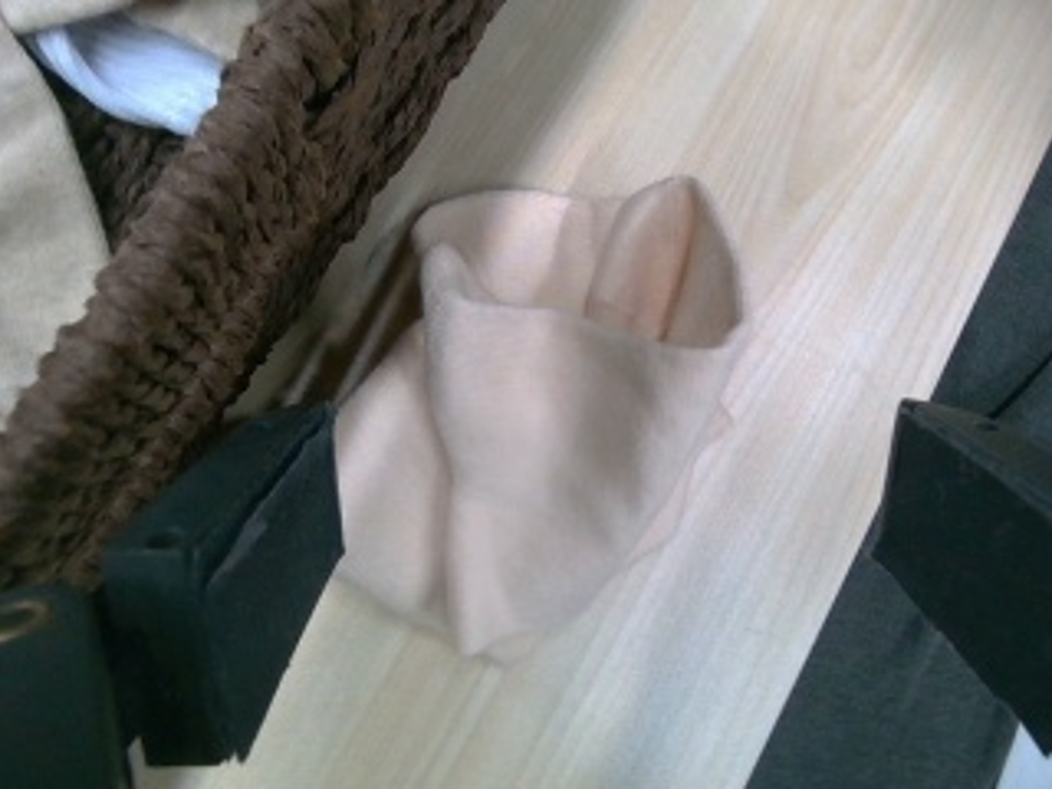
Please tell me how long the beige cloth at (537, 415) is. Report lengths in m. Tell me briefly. around 0.120 meters
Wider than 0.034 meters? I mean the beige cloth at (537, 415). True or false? true
